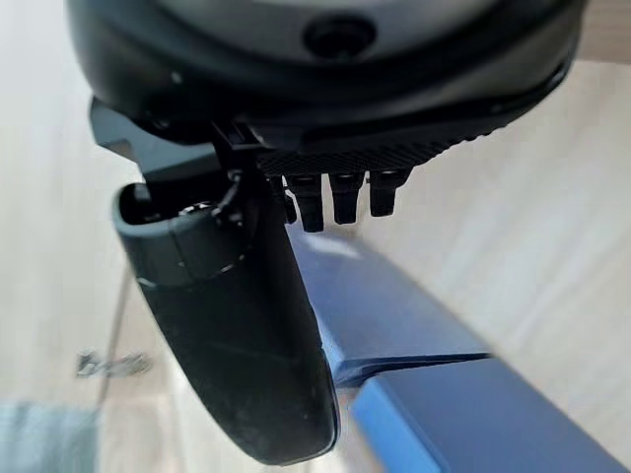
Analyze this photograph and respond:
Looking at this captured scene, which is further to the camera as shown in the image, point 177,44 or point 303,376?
point 303,376

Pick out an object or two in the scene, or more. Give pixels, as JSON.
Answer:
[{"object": "blue folder", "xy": [394, 314]}]

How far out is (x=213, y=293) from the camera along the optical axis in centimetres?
6.1

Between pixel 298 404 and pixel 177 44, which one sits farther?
pixel 298 404

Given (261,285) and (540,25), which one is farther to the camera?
(261,285)

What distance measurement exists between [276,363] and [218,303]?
23 millimetres

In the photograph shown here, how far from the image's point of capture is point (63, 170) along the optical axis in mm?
327

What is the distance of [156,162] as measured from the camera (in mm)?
57

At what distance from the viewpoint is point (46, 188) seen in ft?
1.082

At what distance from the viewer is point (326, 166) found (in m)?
0.077

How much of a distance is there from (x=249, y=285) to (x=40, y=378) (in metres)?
0.548

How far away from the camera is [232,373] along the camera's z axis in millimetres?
73

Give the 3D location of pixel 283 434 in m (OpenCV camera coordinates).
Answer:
(-0.009, 0.055, 0.087)

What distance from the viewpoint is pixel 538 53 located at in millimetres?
47

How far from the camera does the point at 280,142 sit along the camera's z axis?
61mm

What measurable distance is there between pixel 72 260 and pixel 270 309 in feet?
1.358

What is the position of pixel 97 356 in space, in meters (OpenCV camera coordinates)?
(-0.311, 0.160, 0.431)

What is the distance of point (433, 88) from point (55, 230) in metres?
0.438
